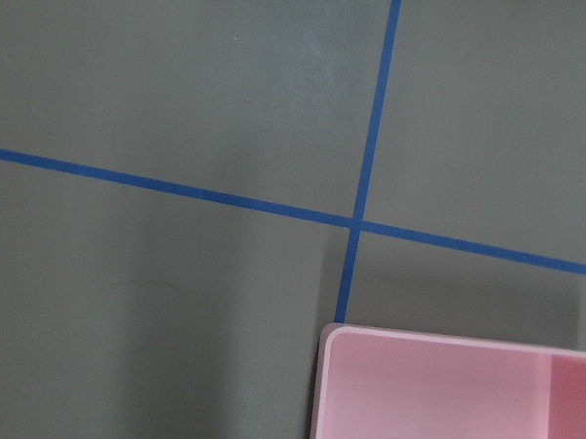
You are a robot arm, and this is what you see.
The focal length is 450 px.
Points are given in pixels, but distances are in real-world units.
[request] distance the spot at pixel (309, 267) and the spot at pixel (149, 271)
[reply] My estimate is 6.0 in.
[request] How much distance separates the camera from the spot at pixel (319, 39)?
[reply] I'd estimate 18.0 in.
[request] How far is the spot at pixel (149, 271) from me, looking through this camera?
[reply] 16.7 in.
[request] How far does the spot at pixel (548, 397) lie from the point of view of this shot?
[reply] Close to 17.1 in.
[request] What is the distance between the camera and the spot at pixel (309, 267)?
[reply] Somewhere near 17.1 in.
